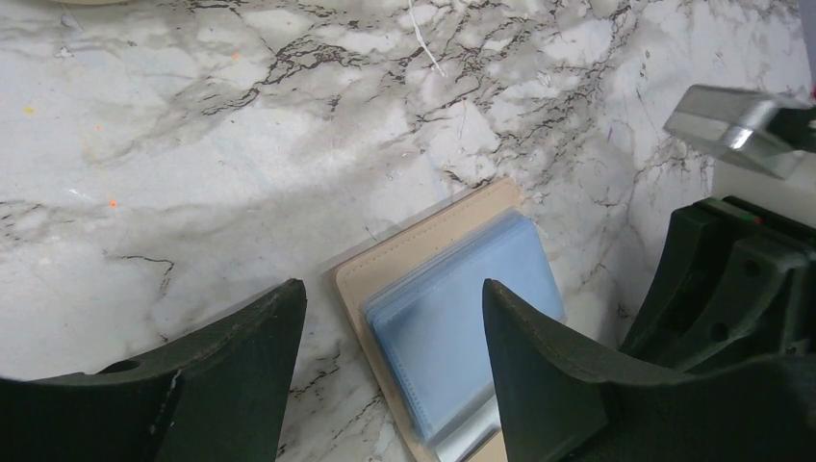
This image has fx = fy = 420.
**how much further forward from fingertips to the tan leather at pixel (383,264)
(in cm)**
2.0 centimetres

